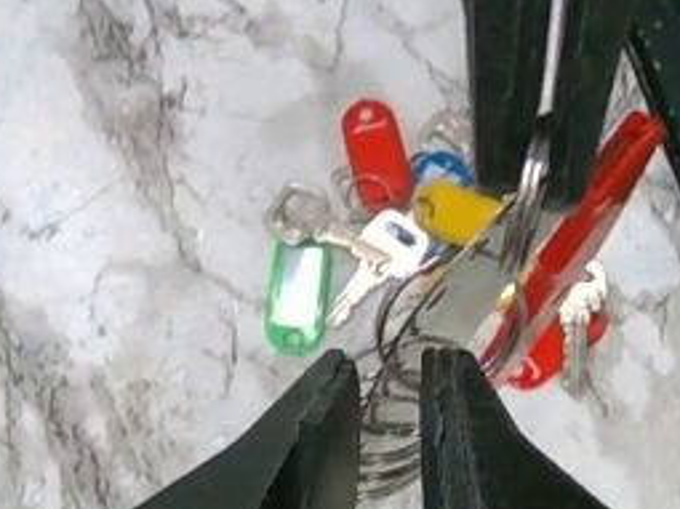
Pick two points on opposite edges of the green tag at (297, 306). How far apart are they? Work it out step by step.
True size ≈ 4.2 cm
Opposite edges: (294, 353), (302, 247)
Size in the image = √((302 − 294)² + (353 − 247)²) = 106 px
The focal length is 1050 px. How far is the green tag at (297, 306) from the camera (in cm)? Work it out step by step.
Distance from the camera = focal length × true size / size in the image = 1050 × 4.2 / 106 = 41.6 cm
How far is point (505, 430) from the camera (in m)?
0.110
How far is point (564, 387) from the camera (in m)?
0.405
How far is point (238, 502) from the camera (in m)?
0.089
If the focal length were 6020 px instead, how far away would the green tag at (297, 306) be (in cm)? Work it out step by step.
Distance from the camera = focal length × true size / size in the image = 6020 × 4.2 / 106 = 238.5 cm
